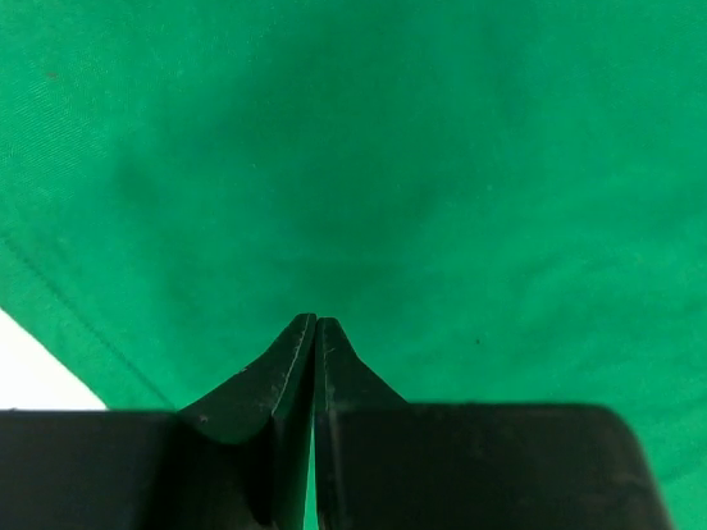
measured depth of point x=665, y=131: 14.4 cm
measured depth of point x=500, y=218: 15.3 cm
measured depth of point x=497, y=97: 13.6 cm
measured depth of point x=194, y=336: 16.7 cm
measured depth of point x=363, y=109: 13.6 cm
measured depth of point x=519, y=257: 16.0 cm
